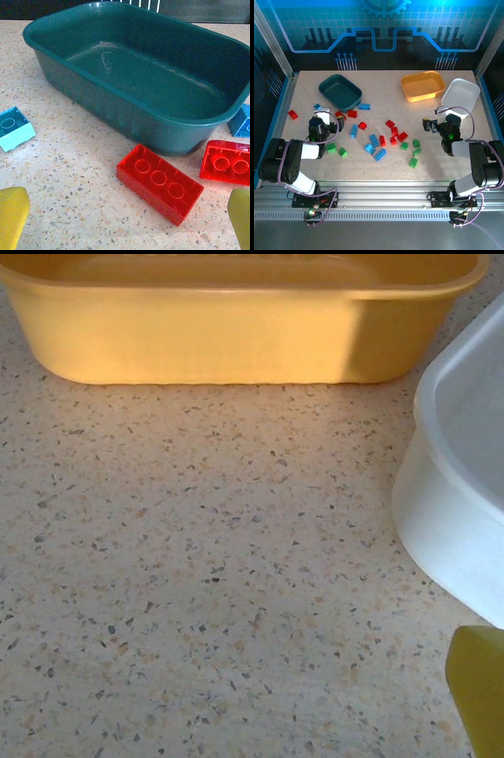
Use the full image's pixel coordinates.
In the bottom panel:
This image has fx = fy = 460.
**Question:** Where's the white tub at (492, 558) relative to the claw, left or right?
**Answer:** right

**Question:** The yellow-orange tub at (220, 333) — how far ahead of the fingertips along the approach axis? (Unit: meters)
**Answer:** 0.154 meters

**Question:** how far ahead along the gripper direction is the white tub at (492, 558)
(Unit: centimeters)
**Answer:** 5.4 centimeters

